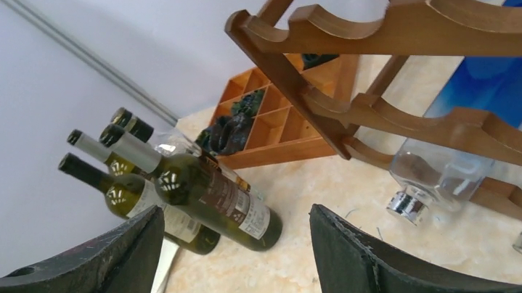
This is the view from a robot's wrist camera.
Operator: Suppose a caption reads 'the blue bottle seen at <496, 85> appears on the right side of the wine bottle seen at <169, 143>'. Is the caption in error?
Robot: no
Operator: If the rack seen at <443, 22> were nudged away from the picture's centre line, which way would it travel, left or right?
Robot: right
Operator: If someone viewed this photo upside down, would the blue bottle seen at <496, 85> look lower than the wine bottle seen at <169, 143> to them?
Robot: yes
Operator: Which side of the blue bottle seen at <496, 85>, left or right from the camera's view, can a gripper come in from sideways with no risk of bumping the wine bottle seen at <169, 143>?
Robot: right
Operator: With focus locked on the blue bottle seen at <496, 85>, does the wine bottle seen at <169, 143> sit in front of the focus or behind the focus?
Robot: behind the focus
